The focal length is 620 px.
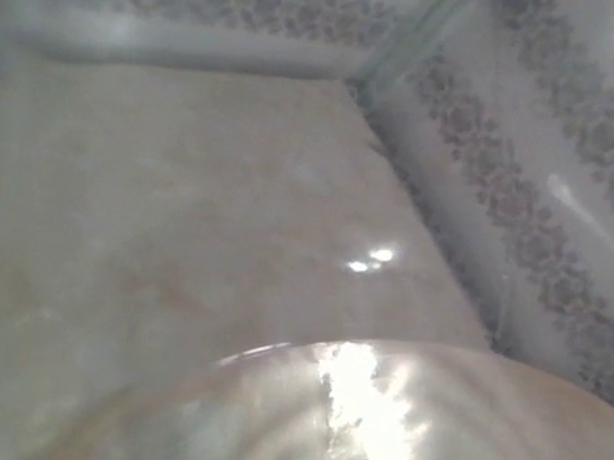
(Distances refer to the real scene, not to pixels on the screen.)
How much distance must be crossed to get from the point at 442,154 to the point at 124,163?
1.338ft

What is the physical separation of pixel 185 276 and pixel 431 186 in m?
0.389

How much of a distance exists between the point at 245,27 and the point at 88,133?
0.691 feet

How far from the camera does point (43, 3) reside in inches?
19.53

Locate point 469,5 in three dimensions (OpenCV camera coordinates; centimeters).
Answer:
(18.7, -25.7, 71.0)

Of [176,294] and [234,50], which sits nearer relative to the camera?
[176,294]

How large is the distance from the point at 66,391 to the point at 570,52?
572 millimetres

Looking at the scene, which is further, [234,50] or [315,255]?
[234,50]

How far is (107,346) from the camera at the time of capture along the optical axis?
0.407m

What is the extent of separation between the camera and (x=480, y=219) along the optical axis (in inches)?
28.90

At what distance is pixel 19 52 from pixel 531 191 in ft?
1.689

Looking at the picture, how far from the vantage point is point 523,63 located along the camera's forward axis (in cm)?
67.6

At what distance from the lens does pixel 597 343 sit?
2.122 ft

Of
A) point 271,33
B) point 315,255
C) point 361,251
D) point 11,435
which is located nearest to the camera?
point 11,435

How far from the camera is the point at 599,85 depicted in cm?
62.2

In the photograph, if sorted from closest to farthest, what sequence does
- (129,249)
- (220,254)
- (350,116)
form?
(129,249) < (220,254) < (350,116)

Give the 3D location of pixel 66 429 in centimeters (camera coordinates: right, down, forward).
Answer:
(-13.9, 11.6, 36.4)

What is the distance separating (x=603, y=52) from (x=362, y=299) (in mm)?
355

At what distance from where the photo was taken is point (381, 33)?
2.456ft

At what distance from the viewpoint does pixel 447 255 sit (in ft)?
2.290

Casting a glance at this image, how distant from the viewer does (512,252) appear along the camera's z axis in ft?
2.322

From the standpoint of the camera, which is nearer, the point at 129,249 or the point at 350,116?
the point at 129,249

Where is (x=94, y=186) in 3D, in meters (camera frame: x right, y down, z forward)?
(-0.153, -0.030, 0.470)
